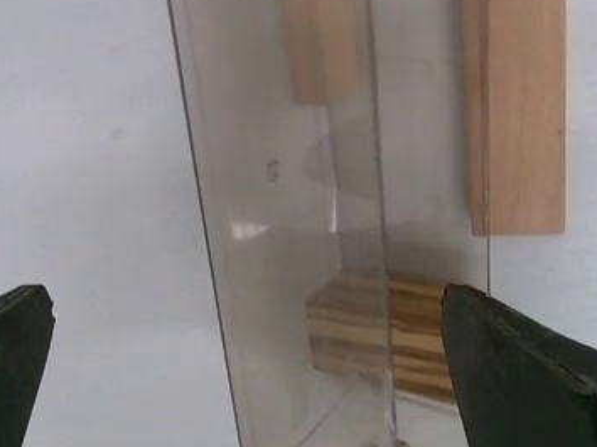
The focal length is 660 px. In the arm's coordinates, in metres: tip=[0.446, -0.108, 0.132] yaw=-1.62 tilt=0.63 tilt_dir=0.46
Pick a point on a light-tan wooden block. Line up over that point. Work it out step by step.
Light-tan wooden block: pixel (515, 36)
Spot straight below the gripper: (340, 183)
Offset right in the image ≈ 0.054 m
Offset up in the image ≈ 0.052 m
Image right, in the arm's axes = (cos(yaw), sin(yaw)) = (cos(-1.62), sin(-1.62)) = (-0.049, -0.999)
Image up, in the arm's axes = (-sin(yaw), cos(yaw)) = (0.999, -0.049)
Move = offset right * image right + offset up * image up = 0.054 * (-0.049, -0.999) + 0.052 * (0.999, -0.049) = (0.049, -0.056) m
New position = tip + move = (0.446, -0.108) + (0.049, -0.056) = (0.495, -0.164) m
Distance to move = sqrt(0.049^2 + (-0.056)^2) = 0.074 m
Lined up before the move (within 0.02 m)? 0.074 >= 0.02, so no
